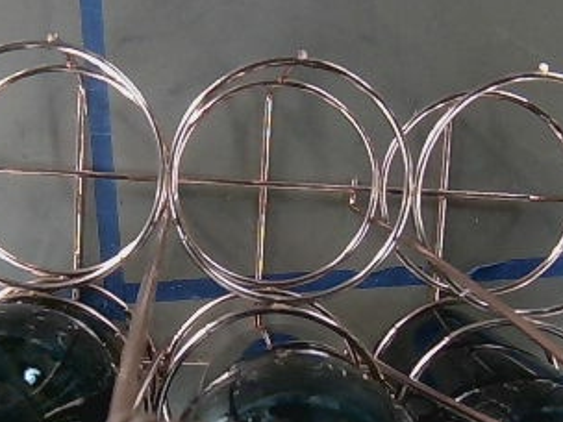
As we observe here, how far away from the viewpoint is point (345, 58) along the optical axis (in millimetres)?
417

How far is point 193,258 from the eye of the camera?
40.1 cm

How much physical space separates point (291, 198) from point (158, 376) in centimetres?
10.6

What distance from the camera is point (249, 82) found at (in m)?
0.41

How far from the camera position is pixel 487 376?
29.5 cm

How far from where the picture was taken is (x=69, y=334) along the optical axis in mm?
257

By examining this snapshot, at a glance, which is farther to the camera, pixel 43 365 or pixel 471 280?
pixel 471 280

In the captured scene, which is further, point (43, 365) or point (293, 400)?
point (43, 365)

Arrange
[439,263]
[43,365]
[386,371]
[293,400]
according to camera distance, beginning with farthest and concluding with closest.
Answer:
[439,263], [386,371], [43,365], [293,400]

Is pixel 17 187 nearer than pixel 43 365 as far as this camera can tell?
No

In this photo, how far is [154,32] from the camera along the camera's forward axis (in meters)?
0.41

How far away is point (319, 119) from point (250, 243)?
68 mm

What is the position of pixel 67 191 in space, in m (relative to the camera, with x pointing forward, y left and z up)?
(0.408, 0.102, 0.009)

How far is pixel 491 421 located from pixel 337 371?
2.91 inches

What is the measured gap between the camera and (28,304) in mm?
275

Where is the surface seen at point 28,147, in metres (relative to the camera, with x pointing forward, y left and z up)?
(0.406, 0.120, 0.030)

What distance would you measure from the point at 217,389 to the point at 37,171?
21.6 cm

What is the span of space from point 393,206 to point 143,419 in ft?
1.07

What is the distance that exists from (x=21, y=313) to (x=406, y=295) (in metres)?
0.22

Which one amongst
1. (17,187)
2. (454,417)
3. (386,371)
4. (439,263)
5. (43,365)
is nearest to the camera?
(43,365)

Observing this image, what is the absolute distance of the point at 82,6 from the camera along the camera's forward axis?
15.98 inches

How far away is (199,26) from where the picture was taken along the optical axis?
1.348 feet

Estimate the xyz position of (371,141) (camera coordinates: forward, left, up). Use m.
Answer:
(0.418, -0.043, 0.033)
